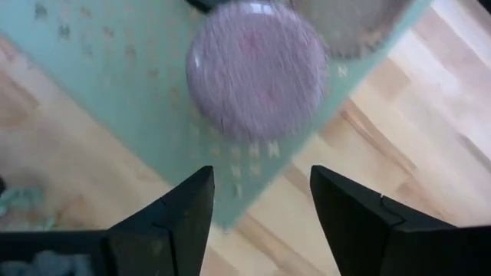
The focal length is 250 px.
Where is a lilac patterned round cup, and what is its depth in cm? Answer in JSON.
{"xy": [256, 66], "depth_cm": 10.3}
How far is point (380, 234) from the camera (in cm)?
6.1
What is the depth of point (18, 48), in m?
0.13
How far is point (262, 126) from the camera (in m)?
0.10
